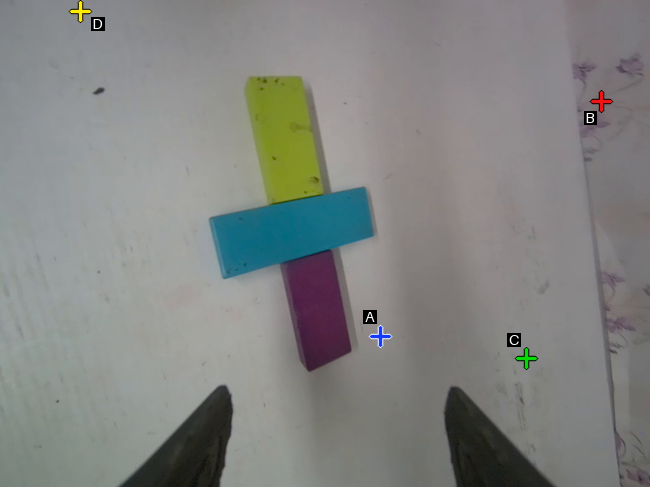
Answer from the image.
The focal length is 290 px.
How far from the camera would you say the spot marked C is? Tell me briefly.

I'd estimate 0.267 m.

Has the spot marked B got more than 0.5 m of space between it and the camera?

no

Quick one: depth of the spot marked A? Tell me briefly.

It's roughly 0.200 m from the lens.

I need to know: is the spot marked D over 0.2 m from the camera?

no

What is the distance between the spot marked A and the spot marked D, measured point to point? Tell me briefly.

Roughly 0.230 m in a straight line.

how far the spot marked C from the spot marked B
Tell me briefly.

My estimate is 0.289 m.

